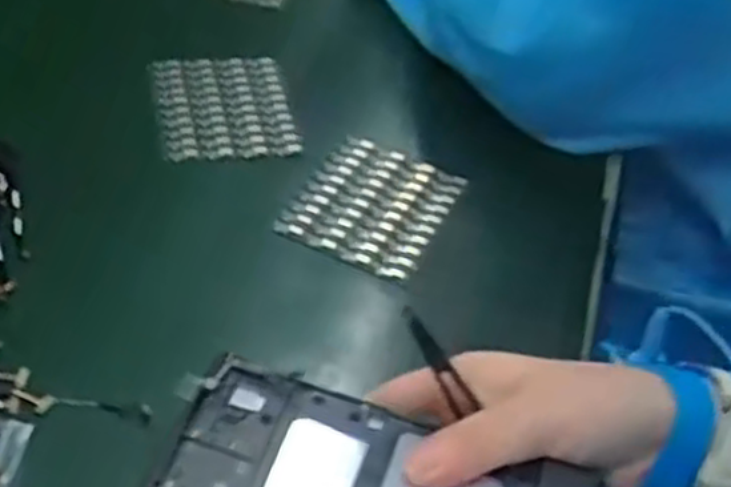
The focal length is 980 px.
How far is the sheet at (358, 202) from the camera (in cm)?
54.0
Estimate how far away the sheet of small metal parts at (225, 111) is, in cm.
58.6
